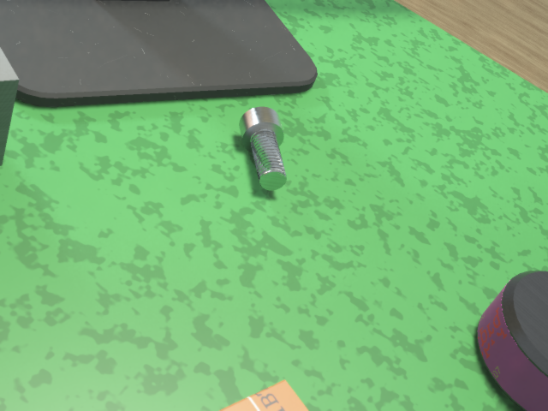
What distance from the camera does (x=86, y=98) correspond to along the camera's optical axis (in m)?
0.486

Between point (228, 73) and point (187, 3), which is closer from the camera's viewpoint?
point (228, 73)

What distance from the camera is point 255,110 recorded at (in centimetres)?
50.6

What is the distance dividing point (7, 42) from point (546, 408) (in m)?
0.351

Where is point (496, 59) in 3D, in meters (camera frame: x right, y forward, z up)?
(0.660, 2.572, 0.433)

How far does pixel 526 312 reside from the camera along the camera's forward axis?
0.442 m

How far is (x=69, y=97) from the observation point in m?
0.479

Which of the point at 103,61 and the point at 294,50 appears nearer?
the point at 103,61

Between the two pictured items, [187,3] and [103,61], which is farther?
[187,3]

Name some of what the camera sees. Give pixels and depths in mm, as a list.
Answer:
- bolt (265, 145): 493 mm

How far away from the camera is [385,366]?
43.0cm

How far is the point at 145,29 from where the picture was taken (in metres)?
0.550

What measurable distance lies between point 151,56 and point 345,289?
0.628 ft

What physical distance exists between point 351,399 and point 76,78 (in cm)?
23.5

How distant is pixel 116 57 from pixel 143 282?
16.5cm

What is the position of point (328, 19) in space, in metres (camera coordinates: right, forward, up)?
(0.042, 0.667, 0.143)

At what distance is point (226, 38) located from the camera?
1.889ft

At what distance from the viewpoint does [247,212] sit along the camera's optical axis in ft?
1.558
